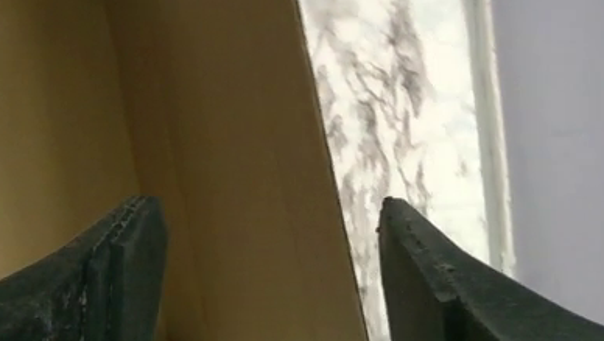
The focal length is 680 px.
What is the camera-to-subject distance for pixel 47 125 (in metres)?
0.41

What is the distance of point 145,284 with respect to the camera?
132 millimetres

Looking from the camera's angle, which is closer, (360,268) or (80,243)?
(80,243)

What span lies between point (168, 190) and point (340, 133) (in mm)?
186

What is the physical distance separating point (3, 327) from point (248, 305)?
23.1cm

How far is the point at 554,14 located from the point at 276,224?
0.43 m

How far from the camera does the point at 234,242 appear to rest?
30.5 cm

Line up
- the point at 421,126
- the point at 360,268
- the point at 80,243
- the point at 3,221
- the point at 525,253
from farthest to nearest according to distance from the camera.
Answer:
the point at 525,253 → the point at 421,126 → the point at 360,268 → the point at 3,221 → the point at 80,243

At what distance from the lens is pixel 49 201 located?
409mm

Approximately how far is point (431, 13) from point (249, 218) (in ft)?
1.24

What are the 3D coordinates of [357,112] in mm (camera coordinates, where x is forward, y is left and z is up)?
(542, -44, 47)

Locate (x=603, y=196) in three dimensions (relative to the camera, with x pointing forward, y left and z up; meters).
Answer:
(0.553, -0.244, -0.021)

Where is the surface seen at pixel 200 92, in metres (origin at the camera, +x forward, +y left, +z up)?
(0.309, 0.047, 0.036)

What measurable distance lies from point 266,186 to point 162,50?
0.13 m

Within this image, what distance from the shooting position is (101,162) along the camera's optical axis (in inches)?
16.87

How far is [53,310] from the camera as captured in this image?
86 millimetres

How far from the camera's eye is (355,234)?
53.1 cm

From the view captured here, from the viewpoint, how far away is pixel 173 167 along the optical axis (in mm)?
368

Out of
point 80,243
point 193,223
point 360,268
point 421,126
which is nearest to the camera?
point 80,243

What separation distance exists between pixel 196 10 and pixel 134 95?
13.6 cm

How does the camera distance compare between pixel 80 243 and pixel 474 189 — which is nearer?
pixel 80 243

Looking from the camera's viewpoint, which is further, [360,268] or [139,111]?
[360,268]

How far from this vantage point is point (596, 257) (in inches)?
22.14
